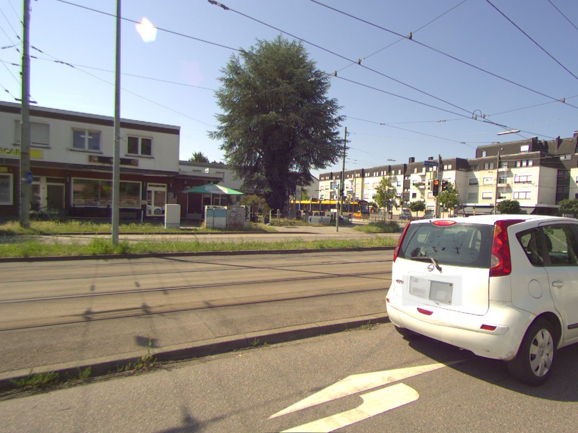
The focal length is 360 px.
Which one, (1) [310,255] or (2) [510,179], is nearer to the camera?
(1) [310,255]

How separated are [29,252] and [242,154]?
111 feet

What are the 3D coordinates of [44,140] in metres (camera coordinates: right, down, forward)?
(-15.57, -4.67, 23.37)

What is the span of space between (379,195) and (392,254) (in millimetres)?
73722

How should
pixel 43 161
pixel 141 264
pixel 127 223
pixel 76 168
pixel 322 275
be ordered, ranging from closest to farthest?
pixel 322 275 < pixel 141 264 < pixel 127 223 < pixel 43 161 < pixel 76 168

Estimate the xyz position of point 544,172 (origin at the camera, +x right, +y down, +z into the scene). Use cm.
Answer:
(4529, -750, 6134)

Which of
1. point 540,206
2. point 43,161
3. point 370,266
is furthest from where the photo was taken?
point 540,206

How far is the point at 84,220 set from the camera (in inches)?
862

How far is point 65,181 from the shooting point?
25591 millimetres

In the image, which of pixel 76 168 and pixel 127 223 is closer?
pixel 127 223

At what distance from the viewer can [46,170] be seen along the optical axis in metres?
25.0

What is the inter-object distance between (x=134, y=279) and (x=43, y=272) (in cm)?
200

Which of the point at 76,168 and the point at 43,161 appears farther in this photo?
the point at 76,168

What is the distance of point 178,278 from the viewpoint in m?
7.21

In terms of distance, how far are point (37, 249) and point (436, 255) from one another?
943 cm

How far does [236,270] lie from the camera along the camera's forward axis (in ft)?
27.0

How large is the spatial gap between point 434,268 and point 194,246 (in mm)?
8648

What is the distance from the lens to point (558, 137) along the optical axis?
63002 millimetres

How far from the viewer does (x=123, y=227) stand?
64.3 feet

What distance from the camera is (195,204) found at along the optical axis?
102 feet

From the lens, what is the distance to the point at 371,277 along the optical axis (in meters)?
8.00

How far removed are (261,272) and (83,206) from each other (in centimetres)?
2314

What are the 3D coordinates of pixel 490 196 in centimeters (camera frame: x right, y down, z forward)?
(3857, -361, 6649)
